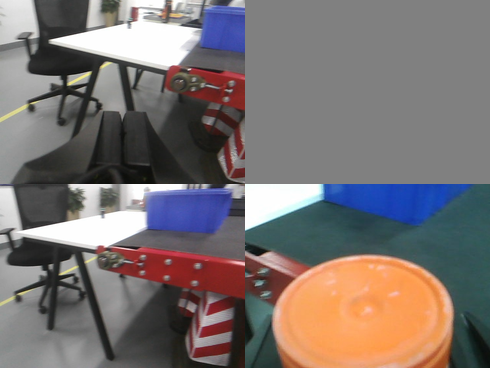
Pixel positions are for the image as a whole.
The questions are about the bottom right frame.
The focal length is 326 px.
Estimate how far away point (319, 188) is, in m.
1.10
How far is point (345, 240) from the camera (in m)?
0.76
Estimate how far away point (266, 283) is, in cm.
66.3
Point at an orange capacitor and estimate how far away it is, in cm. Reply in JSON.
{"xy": [364, 324], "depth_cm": 7.8}
